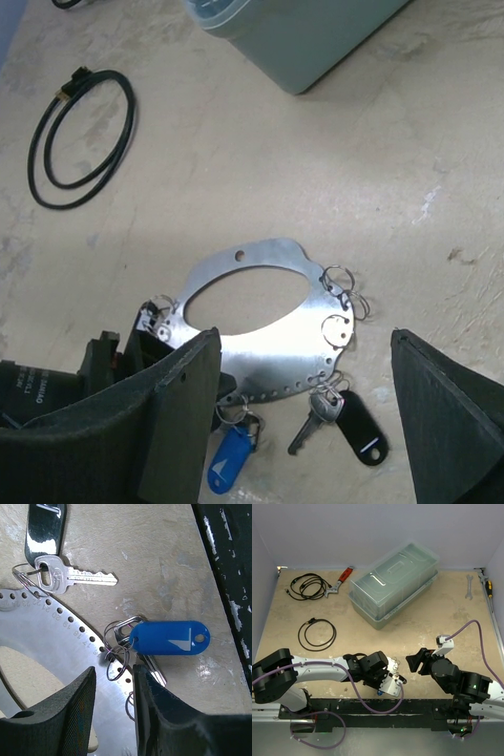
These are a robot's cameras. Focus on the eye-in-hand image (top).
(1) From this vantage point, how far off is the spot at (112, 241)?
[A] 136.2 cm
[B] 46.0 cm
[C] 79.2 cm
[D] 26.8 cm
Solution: [B] 46.0 cm
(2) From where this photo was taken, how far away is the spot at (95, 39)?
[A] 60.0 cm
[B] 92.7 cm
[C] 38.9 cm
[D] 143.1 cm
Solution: [A] 60.0 cm
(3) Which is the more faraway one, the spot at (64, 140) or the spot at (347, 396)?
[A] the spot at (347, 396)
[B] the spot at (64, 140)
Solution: [B] the spot at (64, 140)
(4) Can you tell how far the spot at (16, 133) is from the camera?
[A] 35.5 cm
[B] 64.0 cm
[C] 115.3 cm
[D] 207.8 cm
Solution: [B] 64.0 cm
